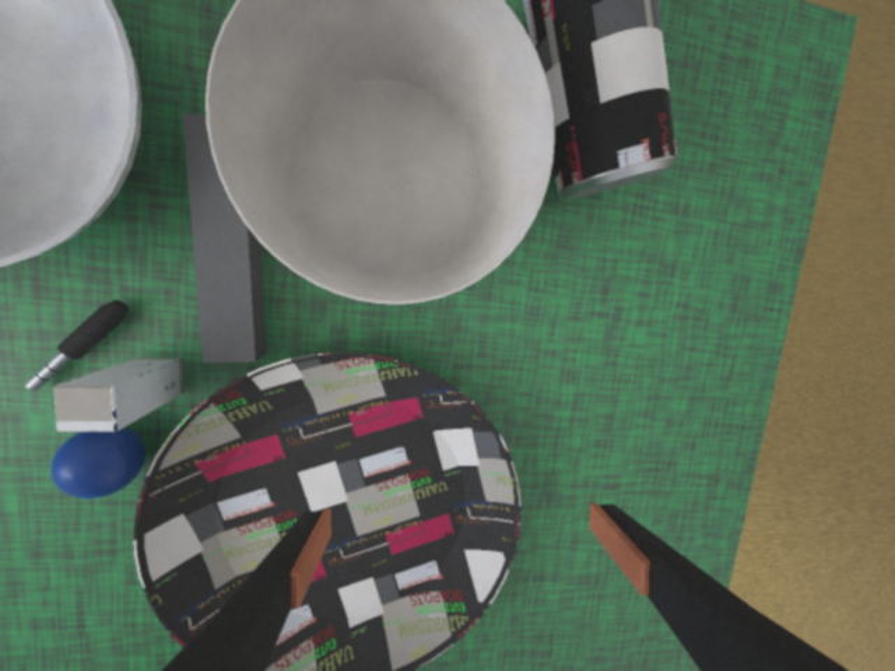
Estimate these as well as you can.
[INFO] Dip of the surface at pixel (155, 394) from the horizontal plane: 90 degrees
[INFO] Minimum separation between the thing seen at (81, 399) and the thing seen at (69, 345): 1.9 cm
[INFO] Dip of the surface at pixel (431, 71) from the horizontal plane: 77 degrees
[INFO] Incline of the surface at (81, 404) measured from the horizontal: 0 degrees
